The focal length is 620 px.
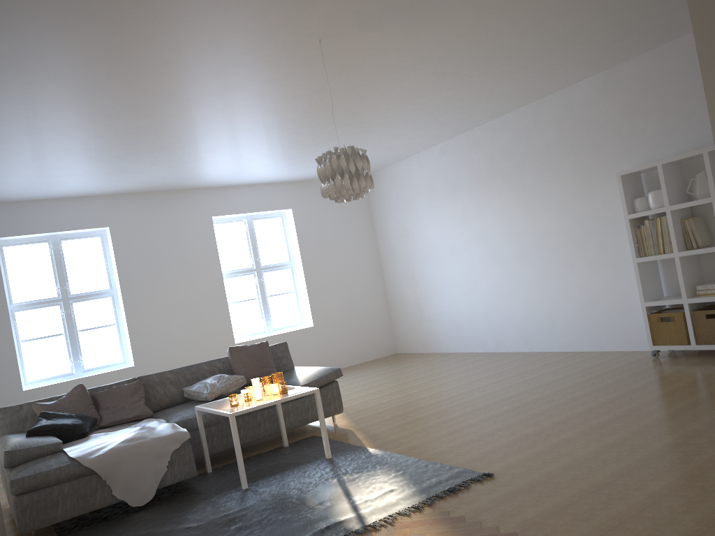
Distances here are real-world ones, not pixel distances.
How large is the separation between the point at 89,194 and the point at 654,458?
650 cm

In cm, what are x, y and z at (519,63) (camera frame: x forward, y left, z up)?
(531, -139, 184)

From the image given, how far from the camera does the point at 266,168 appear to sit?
768 cm

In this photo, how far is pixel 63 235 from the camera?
7398 mm

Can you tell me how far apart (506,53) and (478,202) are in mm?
2880

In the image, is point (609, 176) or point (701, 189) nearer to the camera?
point (701, 189)

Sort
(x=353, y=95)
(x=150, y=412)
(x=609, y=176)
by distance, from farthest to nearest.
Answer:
(x=609, y=176) → (x=353, y=95) → (x=150, y=412)

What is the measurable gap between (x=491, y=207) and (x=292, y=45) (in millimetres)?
4122

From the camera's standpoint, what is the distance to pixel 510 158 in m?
7.20

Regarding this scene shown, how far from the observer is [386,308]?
958 centimetres

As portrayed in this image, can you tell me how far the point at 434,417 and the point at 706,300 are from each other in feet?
8.26

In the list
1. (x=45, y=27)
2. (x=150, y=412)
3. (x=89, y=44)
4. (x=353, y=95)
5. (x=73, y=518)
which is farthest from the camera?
(x=353, y=95)

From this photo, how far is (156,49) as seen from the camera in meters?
3.72

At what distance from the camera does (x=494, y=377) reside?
244 inches

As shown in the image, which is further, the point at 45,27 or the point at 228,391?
the point at 228,391

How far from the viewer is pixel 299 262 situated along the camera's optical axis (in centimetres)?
890

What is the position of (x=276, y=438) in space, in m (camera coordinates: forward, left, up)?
(5.31, 0.69, -1.38)

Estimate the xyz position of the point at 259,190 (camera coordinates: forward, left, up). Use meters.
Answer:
(8.62, 1.37, 1.21)

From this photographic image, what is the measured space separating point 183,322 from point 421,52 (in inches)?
188

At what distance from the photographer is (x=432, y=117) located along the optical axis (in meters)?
6.66

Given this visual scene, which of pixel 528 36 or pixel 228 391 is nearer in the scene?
pixel 528 36

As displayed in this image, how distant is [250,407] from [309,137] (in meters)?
3.38

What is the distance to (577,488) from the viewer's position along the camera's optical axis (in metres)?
3.04
